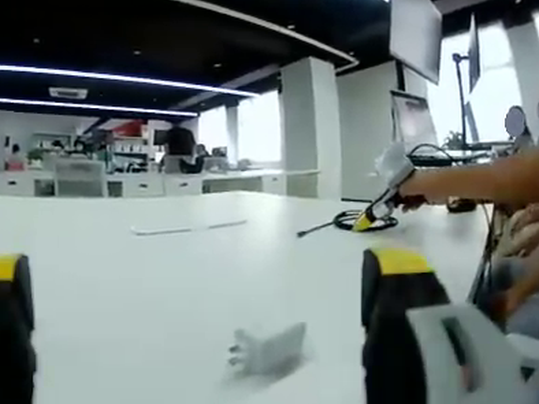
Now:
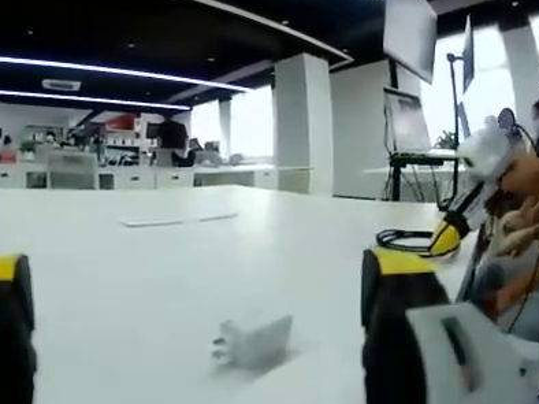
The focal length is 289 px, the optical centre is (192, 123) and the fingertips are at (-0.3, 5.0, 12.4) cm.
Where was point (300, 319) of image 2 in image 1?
[312, 326]
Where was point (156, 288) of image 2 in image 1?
[167, 296]
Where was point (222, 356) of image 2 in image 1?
[237, 363]
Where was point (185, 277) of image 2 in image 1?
[195, 284]
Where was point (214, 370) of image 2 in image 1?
[229, 377]
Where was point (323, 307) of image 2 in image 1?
[334, 313]
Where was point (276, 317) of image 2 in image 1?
[289, 325]
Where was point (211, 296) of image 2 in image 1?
[222, 303]
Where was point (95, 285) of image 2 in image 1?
[103, 293]
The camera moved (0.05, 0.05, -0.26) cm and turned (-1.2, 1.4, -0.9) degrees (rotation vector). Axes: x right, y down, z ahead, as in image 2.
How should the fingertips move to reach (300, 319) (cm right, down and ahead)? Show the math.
Same point in image 1: (312, 326)
Lens distortion: too large to triangulate
Depth by eye ≈ 21.4 cm
Right of the camera ≈ 10.2 cm
Down from the camera ≈ 18.6 cm
From the fingertips = (right, down, depth) - fingertips = (10.2, 18.6, 21.4) - (-0.3, 5.0, 12.4) = (10.5, 13.6, 9.0) cm
Between the fingers? no
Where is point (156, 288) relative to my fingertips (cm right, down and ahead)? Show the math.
Same point in image 1: (167, 296)
Lens distortion: too large to triangulate
Depth by eye ≈ 30.2 cm
Right of the camera ≈ -4.3 cm
Down from the camera ≈ 19.5 cm
From the fingertips = (right, down, depth) - fingertips = (-4.3, 19.5, 30.2) - (-0.3, 5.0, 12.4) = (-4.0, 14.5, 17.8) cm
Between the fingers? no
